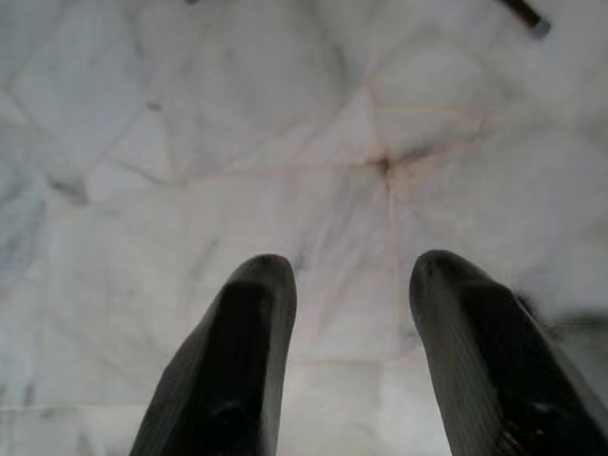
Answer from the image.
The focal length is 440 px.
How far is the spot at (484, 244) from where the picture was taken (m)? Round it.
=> about 0.65 metres
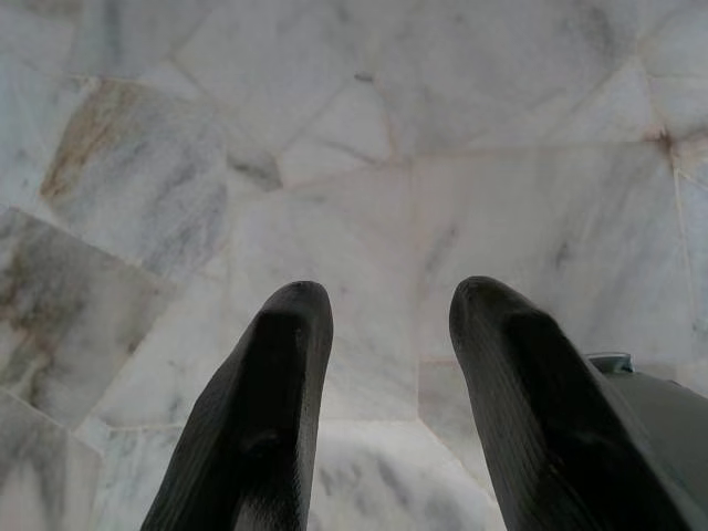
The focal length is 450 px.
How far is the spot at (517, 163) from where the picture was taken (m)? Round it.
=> about 0.70 metres
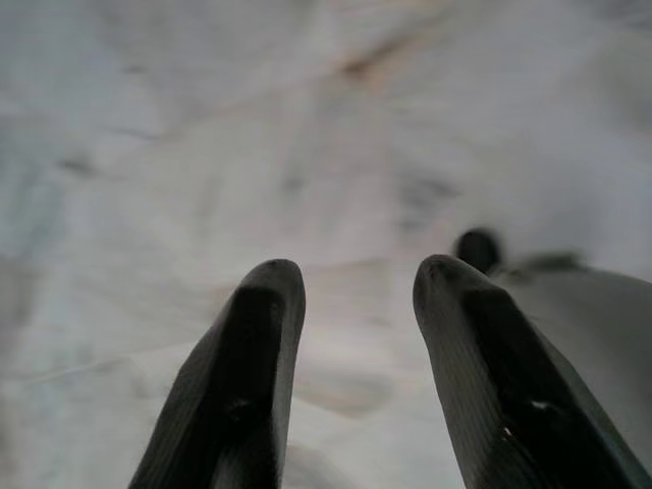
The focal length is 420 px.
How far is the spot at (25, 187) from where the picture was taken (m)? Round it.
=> about 0.95 metres
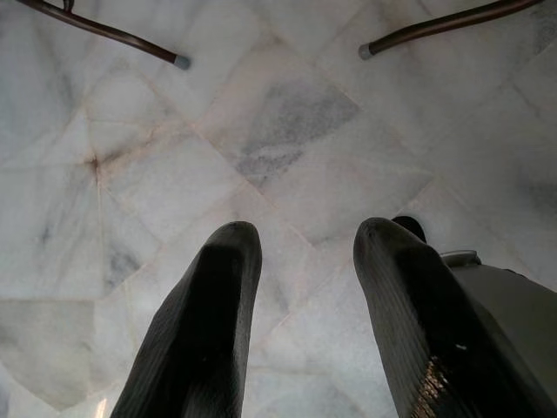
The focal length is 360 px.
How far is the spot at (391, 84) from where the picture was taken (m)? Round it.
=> about 0.66 metres
